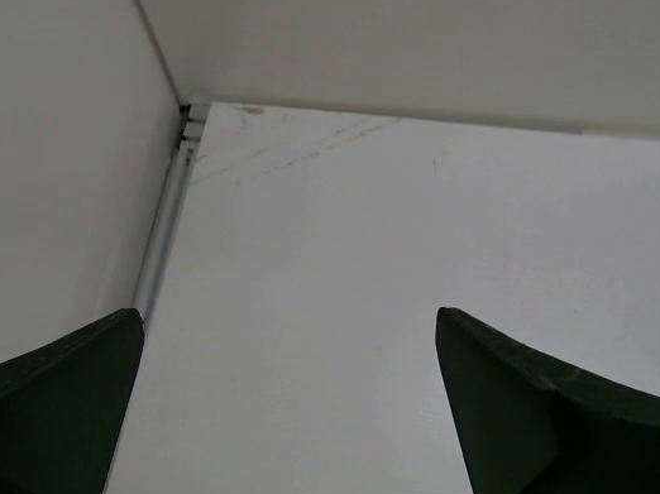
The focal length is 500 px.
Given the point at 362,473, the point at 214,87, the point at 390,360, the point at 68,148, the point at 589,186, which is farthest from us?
the point at 214,87

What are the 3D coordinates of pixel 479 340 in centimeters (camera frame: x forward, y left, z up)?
(11.5, -3.4, -2.2)

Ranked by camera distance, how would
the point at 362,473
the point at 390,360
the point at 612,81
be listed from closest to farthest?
the point at 362,473 → the point at 390,360 → the point at 612,81

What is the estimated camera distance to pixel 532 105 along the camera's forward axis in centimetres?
60.3

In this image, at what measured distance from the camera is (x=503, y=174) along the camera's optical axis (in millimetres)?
604

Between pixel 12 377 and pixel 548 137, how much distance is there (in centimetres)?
65.0

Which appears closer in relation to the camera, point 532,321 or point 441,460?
point 441,460

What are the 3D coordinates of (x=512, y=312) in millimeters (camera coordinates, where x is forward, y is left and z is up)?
(533, -194, -70)

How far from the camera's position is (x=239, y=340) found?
1.705ft

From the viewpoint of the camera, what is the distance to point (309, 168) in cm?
60.8

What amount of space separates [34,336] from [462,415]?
0.406 meters

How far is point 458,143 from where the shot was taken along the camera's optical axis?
622mm

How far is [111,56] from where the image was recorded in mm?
491

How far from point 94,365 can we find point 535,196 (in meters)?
0.568

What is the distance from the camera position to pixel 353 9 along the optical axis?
510 mm

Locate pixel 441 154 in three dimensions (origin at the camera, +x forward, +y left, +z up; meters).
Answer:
(0.615, -0.136, 0.112)

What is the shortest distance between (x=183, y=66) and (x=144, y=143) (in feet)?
0.358

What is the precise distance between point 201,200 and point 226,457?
29.3 centimetres

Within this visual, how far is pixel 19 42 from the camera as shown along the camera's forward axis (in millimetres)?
359

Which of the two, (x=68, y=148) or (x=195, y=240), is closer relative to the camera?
(x=68, y=148)

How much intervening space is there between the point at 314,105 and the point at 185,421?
412mm

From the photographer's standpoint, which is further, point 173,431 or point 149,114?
point 149,114

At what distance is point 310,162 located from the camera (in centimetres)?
61.2
